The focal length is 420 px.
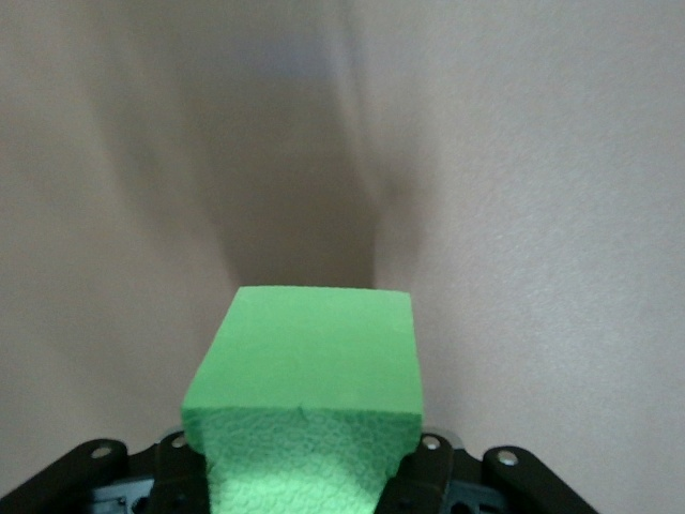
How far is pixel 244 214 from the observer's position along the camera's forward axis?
0.194 meters

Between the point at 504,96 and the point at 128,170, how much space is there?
0.169m

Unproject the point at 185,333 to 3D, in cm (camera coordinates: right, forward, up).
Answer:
(-8.7, 22.6, -3.9)

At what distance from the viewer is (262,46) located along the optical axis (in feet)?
0.544

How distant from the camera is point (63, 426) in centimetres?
27.1

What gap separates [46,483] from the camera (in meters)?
0.094

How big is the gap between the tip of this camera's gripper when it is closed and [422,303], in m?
0.070

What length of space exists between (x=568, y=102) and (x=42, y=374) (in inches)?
12.58

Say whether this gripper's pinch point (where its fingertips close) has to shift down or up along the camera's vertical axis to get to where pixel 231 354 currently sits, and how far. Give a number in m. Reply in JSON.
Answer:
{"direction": "up", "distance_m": 0.036}

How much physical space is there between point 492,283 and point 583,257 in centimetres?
3.8

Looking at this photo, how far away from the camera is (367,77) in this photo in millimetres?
163

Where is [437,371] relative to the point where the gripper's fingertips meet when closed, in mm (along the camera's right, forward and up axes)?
(56, 43, 7)

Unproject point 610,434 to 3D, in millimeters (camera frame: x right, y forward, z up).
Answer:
(131, 204, -86)

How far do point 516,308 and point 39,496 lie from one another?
17.7 cm

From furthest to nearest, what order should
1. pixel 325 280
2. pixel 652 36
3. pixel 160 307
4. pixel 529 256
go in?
pixel 160 307 > pixel 325 280 > pixel 529 256 > pixel 652 36

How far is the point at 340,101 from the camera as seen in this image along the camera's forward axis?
168 mm

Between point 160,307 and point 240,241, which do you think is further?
point 160,307

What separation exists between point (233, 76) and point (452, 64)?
88 mm

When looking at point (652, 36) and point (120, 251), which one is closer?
point (652, 36)

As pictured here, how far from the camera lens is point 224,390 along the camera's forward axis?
0.340 ft

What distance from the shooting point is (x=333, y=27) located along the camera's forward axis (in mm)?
159

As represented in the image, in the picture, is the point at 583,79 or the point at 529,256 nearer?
the point at 583,79

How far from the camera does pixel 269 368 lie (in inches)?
4.35

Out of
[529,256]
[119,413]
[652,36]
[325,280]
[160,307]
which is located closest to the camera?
[652,36]

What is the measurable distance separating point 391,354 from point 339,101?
10.6 centimetres

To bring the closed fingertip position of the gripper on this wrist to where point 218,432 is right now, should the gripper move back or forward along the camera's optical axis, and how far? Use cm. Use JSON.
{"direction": "back", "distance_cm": 6.3}

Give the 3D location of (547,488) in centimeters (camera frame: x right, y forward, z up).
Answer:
(4.7, 9.5, -5.3)
